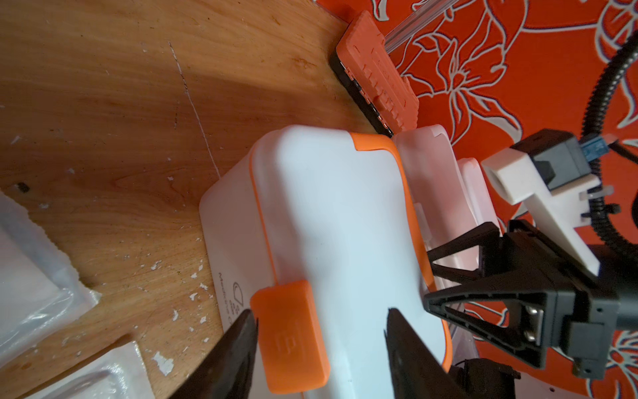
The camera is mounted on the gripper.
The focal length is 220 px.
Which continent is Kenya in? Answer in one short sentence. Kenya is in Africa.
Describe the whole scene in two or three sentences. A white case with orange trim sits on a wooden surface, with clear plastic packaging to the left. A robot arm with a dark gripper reaches in from the right, and two dark fingertips show at the bottom edge. Behind them is a red-orange fabric with a pale floral pattern.
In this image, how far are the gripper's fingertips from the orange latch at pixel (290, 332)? 20 mm.
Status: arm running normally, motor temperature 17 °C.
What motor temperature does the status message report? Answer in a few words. 17 °C
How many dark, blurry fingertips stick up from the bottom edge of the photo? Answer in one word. Two
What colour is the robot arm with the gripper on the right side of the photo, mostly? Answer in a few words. Black and white
